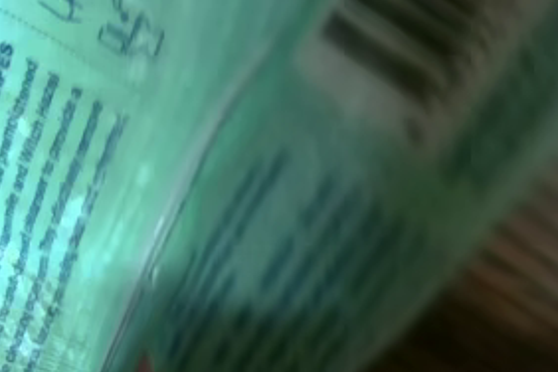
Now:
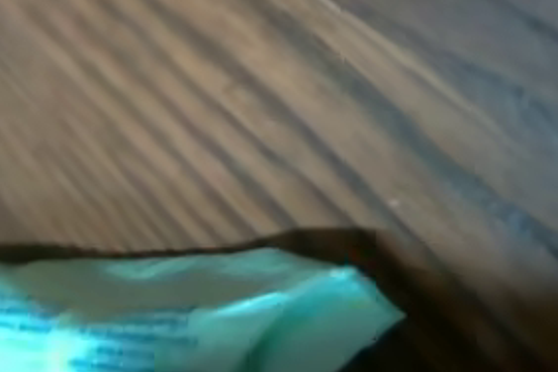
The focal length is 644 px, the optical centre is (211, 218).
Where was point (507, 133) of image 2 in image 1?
out of view
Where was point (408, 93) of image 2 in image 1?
out of view
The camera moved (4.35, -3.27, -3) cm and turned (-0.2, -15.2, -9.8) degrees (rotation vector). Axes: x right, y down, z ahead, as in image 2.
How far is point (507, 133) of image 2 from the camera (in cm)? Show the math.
Same point in image 1: out of view, so can't triangulate
Estimated depth: about 7.1 cm
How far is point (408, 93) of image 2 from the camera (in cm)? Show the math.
Same point in image 1: out of view, so can't triangulate
Estimated depth: about 7.7 cm
